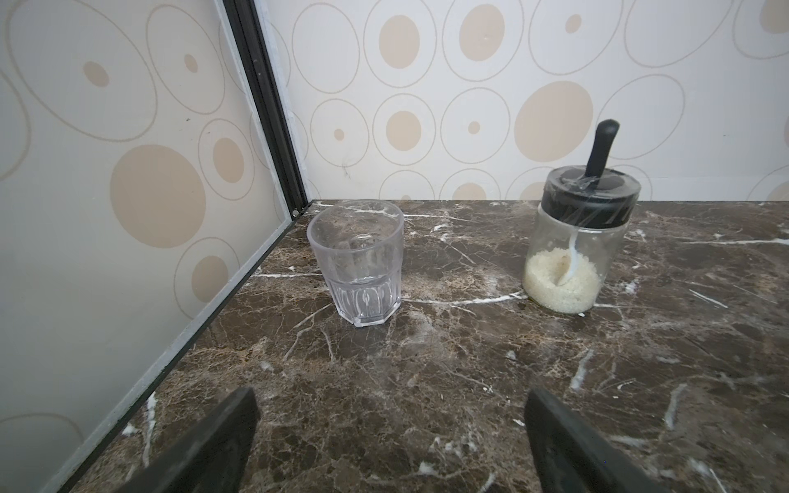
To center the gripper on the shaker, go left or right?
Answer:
Right.
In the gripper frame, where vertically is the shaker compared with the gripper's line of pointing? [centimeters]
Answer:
2.3cm up.
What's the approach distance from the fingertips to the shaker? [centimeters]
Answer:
12.9cm.
